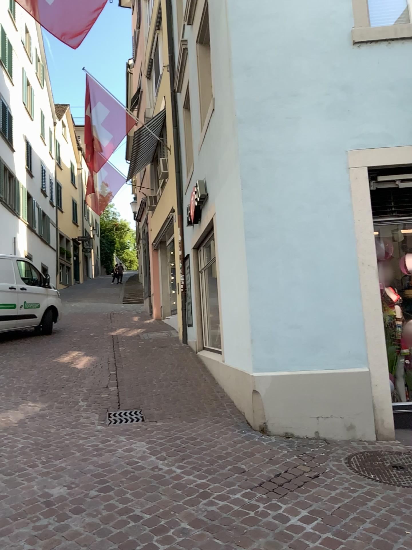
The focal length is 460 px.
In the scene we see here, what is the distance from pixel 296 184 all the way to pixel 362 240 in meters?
0.81

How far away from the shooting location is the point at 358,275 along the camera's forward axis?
13.8 feet

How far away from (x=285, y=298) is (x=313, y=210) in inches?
34.3

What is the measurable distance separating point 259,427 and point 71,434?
1691 mm

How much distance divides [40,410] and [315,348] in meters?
2.90

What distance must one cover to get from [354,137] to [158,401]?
3.37 meters

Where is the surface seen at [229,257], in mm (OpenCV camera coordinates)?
(239, -164, 4801)

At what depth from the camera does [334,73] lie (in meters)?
4.44

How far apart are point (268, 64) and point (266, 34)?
32 cm

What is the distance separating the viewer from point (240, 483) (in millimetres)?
3031

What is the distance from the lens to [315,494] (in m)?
2.89

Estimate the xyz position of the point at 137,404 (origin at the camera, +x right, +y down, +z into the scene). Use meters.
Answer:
(-0.75, 1.40, 4.92)

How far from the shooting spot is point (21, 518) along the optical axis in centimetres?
263

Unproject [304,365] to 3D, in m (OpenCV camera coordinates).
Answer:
(0.89, 0.84, 4.16)

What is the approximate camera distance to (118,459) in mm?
3430

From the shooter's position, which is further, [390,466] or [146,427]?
[146,427]

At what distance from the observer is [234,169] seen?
4469 mm

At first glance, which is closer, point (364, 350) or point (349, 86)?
point (364, 350)

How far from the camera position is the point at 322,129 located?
14.4 ft

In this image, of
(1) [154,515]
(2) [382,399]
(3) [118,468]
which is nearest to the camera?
(1) [154,515]

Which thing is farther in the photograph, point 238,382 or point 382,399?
point 238,382

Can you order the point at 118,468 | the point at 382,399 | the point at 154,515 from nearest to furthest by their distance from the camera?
the point at 154,515 → the point at 118,468 → the point at 382,399

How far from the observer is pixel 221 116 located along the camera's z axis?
4.68 m
